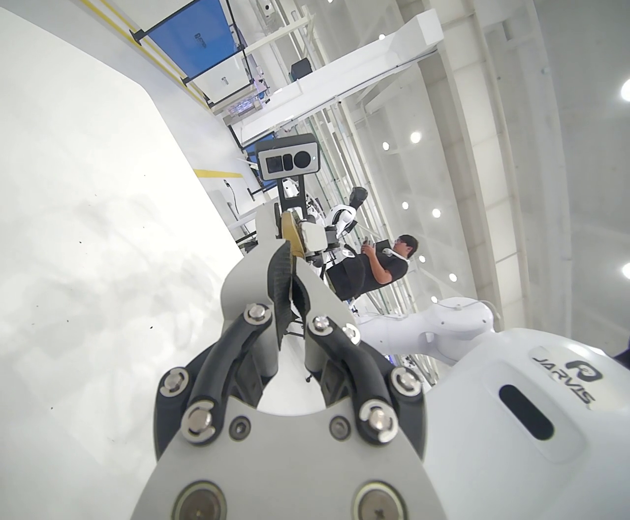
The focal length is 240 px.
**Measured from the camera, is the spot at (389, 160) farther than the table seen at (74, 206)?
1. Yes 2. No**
1

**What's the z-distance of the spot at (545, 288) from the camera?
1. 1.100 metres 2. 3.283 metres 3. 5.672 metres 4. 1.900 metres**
2

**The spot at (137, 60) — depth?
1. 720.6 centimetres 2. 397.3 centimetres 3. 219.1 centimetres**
3

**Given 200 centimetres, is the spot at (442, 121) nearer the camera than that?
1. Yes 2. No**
2

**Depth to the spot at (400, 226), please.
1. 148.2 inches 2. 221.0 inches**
2

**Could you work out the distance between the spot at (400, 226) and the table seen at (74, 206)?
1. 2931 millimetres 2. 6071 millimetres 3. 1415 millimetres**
2

